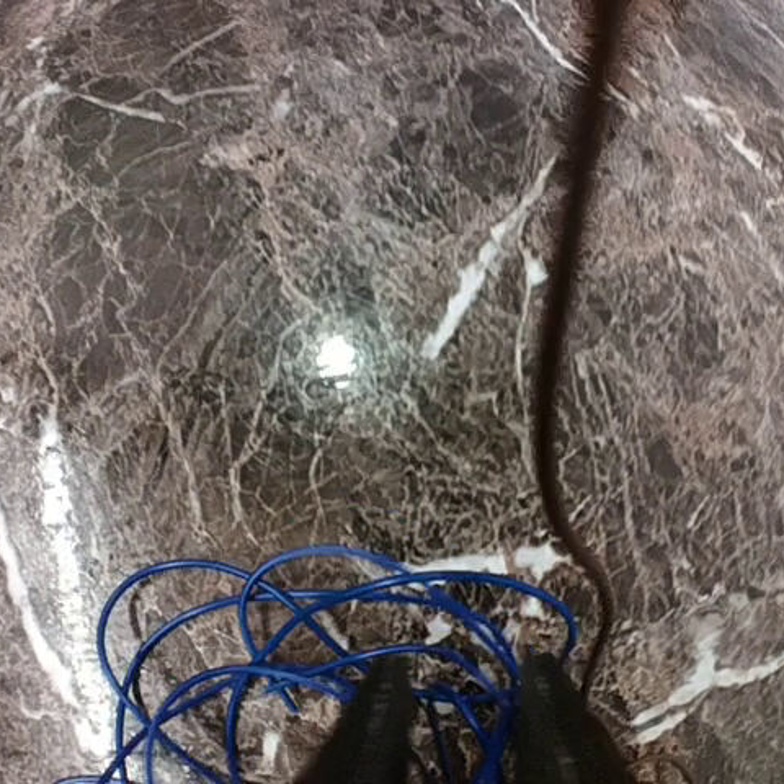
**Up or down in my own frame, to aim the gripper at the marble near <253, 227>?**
up

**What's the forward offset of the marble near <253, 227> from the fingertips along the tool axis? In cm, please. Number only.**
8.8

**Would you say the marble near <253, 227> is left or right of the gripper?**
left

